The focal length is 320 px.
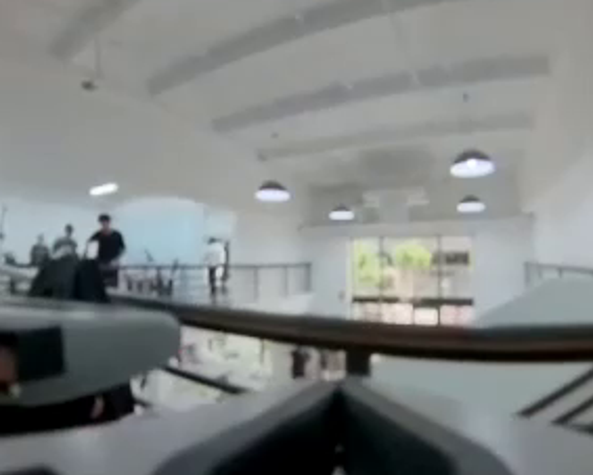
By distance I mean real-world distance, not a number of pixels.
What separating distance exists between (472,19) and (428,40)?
21.93 inches

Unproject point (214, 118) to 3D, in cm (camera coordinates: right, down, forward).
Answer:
(-142.2, -202.5, 516.6)

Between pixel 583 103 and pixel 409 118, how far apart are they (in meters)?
2.608

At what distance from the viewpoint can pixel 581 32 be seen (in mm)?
1889

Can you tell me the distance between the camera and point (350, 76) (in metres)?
3.899

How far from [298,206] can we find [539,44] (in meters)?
4.751

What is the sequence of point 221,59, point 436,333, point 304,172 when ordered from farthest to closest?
point 304,172 > point 221,59 > point 436,333

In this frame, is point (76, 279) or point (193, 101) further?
point (193, 101)

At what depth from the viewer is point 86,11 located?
101.45 inches

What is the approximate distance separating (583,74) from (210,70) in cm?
417.7

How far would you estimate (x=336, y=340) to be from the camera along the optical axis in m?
0.668

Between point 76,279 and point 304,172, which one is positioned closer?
point 76,279

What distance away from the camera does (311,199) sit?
617.6cm

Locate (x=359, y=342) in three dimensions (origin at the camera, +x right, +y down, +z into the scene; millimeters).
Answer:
(131, 224, 642)

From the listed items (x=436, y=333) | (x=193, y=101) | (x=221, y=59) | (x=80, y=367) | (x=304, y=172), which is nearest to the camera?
(x=80, y=367)

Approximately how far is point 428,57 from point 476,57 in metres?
0.602

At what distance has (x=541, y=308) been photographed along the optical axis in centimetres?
152.4

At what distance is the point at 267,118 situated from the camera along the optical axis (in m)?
4.802

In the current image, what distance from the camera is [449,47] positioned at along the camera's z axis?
3.036 m

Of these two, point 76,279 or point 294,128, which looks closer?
point 76,279

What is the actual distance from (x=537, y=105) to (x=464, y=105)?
1.120 meters

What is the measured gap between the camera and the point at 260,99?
4.593 meters

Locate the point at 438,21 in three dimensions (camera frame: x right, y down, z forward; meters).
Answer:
(1.437, -2.268, 2.680)
